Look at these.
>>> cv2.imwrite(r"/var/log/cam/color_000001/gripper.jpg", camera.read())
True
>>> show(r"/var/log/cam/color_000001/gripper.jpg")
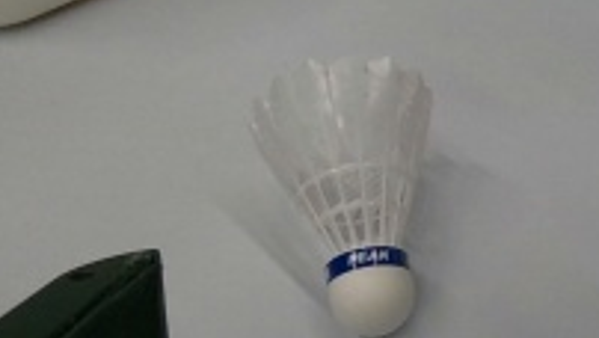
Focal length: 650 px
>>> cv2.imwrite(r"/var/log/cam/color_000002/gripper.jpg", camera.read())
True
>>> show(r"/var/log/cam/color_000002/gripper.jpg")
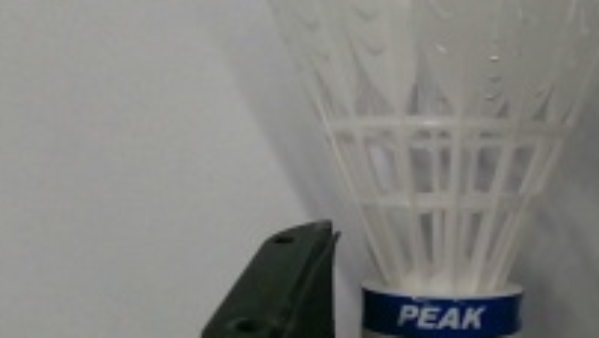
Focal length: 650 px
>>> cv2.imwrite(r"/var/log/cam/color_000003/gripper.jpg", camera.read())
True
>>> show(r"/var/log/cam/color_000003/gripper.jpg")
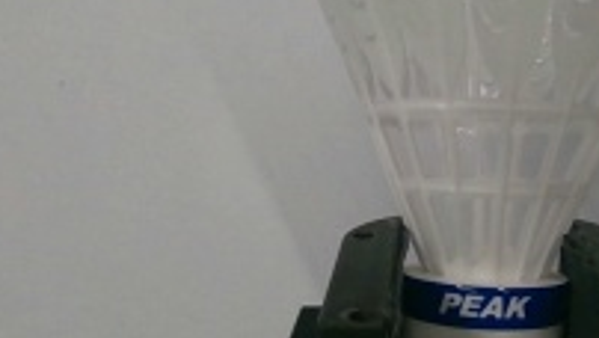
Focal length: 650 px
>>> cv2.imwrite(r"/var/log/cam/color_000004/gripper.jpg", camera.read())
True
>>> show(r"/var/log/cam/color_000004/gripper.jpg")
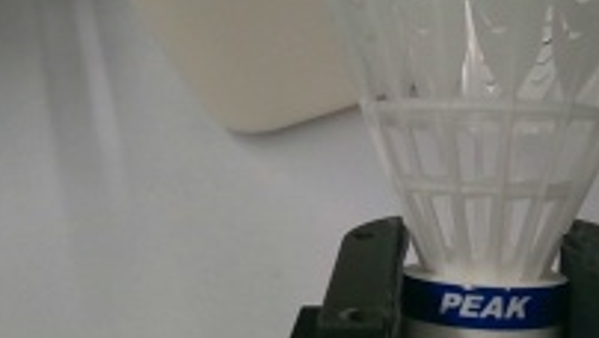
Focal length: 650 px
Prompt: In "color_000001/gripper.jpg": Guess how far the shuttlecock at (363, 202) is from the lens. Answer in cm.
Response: 19.3

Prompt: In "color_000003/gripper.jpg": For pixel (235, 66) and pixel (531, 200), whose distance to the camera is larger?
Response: pixel (235, 66)

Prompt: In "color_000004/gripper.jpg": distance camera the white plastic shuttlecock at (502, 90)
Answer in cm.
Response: 6.4

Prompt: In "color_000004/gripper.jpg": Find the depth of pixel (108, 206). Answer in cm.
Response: 31.3

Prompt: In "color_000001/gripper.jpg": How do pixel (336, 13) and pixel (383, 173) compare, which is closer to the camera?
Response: pixel (383, 173)

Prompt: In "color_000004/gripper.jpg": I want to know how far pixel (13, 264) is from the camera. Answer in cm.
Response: 30.6

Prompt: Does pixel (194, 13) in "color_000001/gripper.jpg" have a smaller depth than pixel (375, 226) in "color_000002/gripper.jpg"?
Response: no

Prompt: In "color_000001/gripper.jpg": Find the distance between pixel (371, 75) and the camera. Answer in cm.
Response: 20.1

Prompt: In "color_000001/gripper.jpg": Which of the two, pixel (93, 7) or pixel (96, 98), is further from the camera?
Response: pixel (93, 7)

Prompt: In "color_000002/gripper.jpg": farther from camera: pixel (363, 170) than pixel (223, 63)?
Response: no

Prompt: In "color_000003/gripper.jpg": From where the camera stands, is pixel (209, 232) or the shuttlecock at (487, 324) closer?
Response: shuttlecock at (487, 324)

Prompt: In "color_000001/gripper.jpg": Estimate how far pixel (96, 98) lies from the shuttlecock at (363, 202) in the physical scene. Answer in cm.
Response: 16.4

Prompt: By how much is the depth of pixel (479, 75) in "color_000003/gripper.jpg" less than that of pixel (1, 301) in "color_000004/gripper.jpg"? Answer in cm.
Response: 23.4

